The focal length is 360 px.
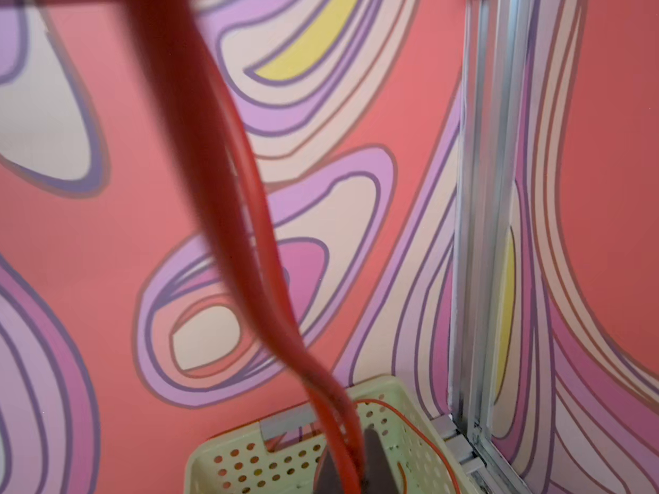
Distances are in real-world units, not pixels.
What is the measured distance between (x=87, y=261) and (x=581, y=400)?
40.0 centimetres

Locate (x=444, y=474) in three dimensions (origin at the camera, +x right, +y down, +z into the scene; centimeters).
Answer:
(9.7, 17.8, 29.4)

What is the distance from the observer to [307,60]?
0.26 metres

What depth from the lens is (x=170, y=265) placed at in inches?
11.31

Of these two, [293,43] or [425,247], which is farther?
[425,247]

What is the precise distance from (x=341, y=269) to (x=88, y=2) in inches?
9.63

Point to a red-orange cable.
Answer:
(229, 193)

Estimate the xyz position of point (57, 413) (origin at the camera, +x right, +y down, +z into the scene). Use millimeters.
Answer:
(-217, 125, 299)

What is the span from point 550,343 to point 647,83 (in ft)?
0.67

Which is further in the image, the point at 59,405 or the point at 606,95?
the point at 59,405

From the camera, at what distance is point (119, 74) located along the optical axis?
23.6cm

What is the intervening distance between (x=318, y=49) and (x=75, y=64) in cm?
15.4

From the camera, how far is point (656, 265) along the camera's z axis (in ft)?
0.68

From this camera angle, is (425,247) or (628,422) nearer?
(628,422)

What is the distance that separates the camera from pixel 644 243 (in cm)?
21.2

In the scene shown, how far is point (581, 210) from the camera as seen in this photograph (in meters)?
0.25

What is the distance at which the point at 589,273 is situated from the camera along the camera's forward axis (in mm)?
253

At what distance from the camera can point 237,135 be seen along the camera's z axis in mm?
72
